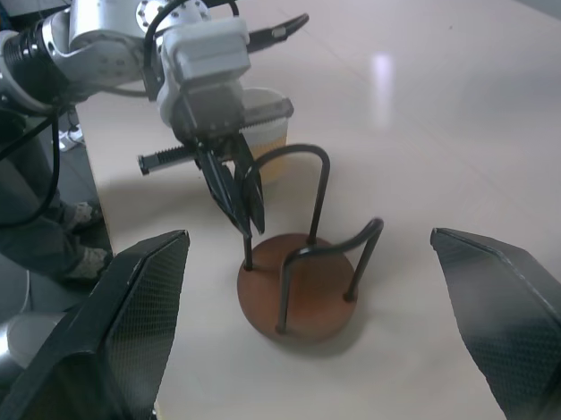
I want to know how far the spot at (x=194, y=97) is from the camera. (Unit: millimetres) -> 221 millimetres
I want to know how far the spot at (x=174, y=60) is from the camera. (Unit: millimetres) -> 194 millimetres
I want to know how far the spot at (x=480, y=263) is from the camera. (Unit: millimetres) -> 80 millimetres
I want to know how far the spot at (x=250, y=113) is from the camera. (Unit: millimetres) -> 254 millimetres
